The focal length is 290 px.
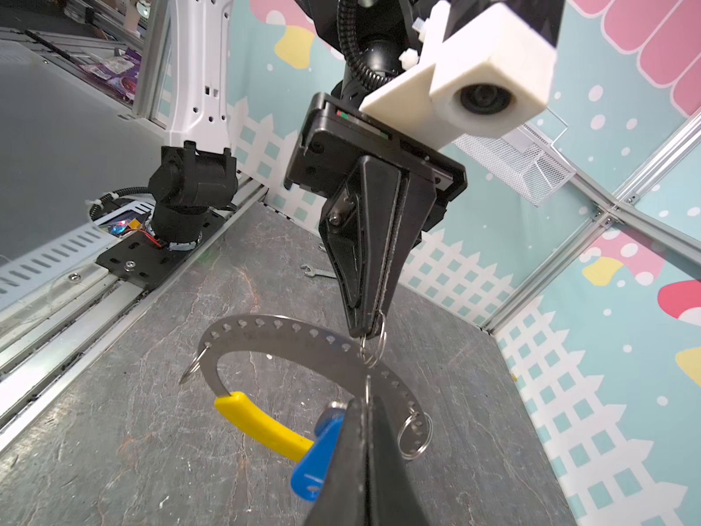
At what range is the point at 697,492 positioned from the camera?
395mm

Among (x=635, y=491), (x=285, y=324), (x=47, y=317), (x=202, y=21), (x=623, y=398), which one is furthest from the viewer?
(x=623, y=398)

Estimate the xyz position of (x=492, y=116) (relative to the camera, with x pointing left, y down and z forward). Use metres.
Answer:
(-0.055, -0.053, 0.108)

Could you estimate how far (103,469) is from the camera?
0.830ft

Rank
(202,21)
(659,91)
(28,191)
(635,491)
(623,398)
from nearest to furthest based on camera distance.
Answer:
(202,21), (28,191), (635,491), (623,398), (659,91)

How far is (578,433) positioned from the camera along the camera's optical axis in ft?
1.826

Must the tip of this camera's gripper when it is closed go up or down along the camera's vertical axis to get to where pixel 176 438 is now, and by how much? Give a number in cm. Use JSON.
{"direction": "down", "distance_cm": 10.6}

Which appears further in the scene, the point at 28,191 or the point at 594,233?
the point at 594,233

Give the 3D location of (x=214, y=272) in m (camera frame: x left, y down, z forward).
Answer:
(0.203, 0.012, 0.457)

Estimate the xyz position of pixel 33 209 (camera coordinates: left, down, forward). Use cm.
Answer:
(38.6, -6.2, 38.1)

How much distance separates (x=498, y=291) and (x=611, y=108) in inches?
18.55

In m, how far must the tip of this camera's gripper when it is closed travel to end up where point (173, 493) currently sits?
0.262

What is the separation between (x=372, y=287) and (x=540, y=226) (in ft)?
2.480

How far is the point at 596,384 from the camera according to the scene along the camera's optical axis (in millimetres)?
561

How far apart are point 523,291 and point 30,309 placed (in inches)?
36.65

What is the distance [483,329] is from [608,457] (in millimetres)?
389

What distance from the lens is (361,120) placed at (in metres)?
0.152

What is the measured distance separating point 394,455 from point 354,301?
0.079 metres

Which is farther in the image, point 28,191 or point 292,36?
point 292,36

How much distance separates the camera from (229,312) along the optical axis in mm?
420

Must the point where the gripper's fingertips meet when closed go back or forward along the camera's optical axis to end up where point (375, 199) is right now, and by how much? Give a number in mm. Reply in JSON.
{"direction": "forward", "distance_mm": 46}

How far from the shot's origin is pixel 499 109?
4.08 inches

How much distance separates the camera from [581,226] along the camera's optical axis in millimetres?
704

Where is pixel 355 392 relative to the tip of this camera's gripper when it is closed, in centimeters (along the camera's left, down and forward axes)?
(0.2, 0.2, 2.5)

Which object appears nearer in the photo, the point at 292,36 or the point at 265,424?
the point at 265,424

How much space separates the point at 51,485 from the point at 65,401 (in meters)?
0.061

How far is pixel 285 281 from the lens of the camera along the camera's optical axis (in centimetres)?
52.6
